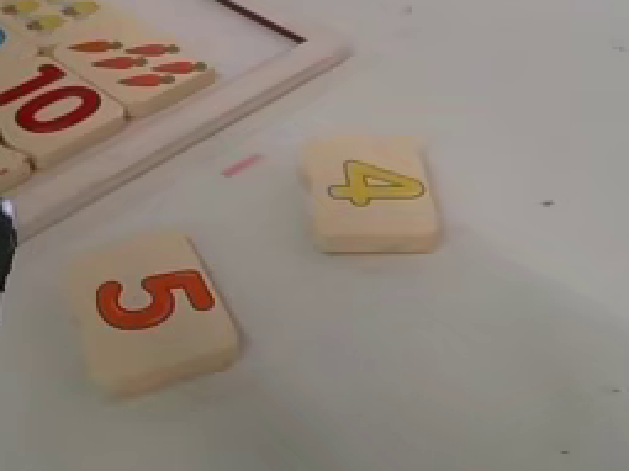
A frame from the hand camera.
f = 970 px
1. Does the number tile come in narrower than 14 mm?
no
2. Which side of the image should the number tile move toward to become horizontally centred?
right
